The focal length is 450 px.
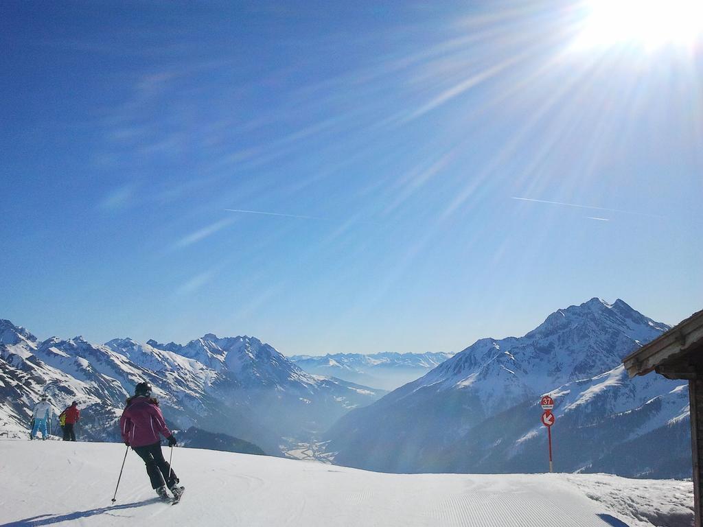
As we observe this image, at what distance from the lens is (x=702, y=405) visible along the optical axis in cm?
1066

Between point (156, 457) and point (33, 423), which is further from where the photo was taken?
point (33, 423)

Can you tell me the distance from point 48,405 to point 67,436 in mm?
2280

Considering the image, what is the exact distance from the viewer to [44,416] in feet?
91.0

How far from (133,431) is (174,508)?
1.82 meters

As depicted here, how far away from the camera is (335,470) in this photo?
1563 centimetres

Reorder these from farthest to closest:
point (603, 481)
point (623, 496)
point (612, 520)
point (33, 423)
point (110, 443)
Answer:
point (33, 423), point (110, 443), point (603, 481), point (623, 496), point (612, 520)

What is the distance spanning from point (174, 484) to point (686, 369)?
476 inches

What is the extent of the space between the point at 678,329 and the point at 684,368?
1.46 metres

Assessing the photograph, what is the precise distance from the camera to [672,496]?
11.9 meters

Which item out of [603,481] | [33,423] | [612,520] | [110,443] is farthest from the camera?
[33,423]

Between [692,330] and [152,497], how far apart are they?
40.5 ft

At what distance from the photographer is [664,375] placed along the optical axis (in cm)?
1072

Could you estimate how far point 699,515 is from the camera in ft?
32.7

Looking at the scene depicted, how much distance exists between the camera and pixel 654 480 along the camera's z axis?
1562 centimetres

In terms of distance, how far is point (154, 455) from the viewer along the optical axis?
394 inches

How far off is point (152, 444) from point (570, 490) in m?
10.2

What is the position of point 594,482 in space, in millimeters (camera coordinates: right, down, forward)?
(7206, 6494, 13391)

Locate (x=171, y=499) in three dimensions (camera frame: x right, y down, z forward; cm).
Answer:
(-388, 509, 973)

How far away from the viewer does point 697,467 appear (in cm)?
1034

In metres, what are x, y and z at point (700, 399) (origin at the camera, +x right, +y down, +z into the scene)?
(8.28, 3.22, 10.73)

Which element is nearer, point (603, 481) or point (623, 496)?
point (623, 496)
